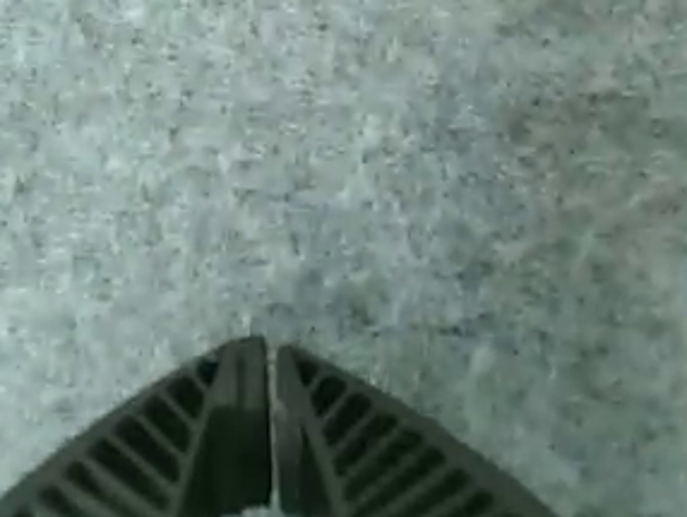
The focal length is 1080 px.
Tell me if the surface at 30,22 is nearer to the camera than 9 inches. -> Yes
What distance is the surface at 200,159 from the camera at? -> 6.4 inches
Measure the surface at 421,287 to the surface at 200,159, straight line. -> 1.5 inches
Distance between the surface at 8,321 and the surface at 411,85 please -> 2.7 inches
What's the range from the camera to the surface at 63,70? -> 6.4 inches
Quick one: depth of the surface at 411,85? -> 6.6 inches
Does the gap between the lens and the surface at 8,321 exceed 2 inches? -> Yes
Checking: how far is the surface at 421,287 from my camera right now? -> 6.3 inches
